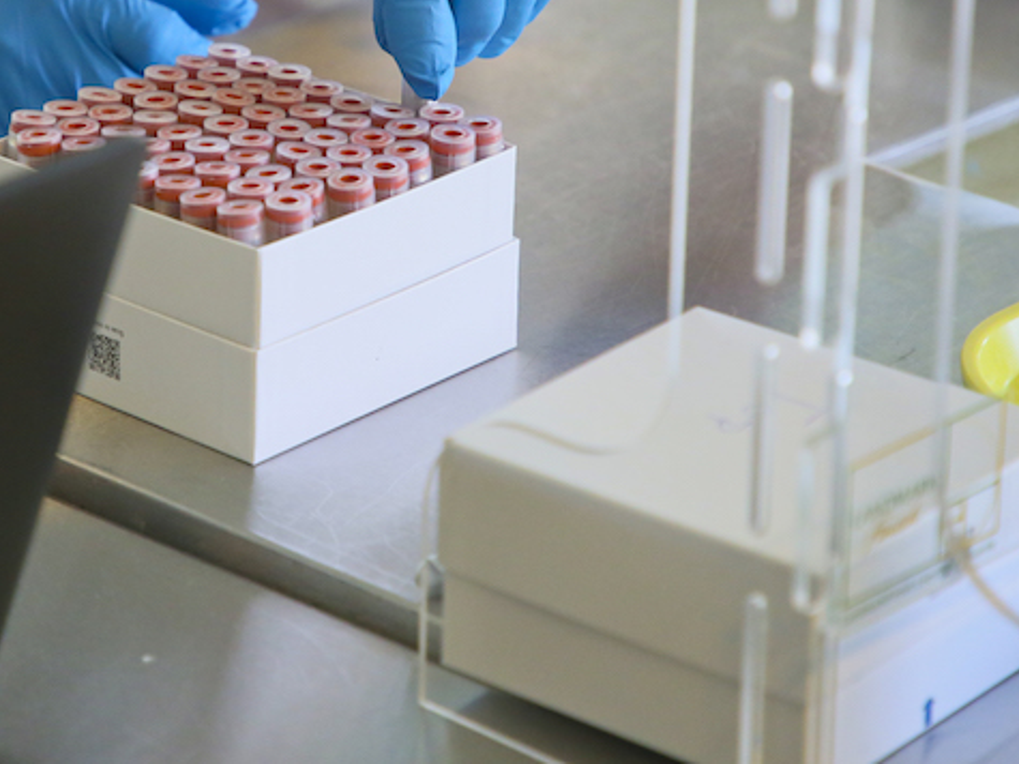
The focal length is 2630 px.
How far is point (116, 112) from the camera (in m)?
0.84
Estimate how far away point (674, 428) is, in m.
0.68
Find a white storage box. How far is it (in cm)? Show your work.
Pixel: (301, 312)
Opposite edges: (91, 355), (515, 273)
Apparent span = √((515 − 91)² + (355 − 273)²) = 432 px
True span ≈ 13.0 cm
Distance = focal length × true span / apparent span = 2630 × 13.0 / 432 = 79.1 cm
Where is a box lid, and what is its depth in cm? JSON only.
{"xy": [683, 490], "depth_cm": 65.6}
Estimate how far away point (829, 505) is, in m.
0.63
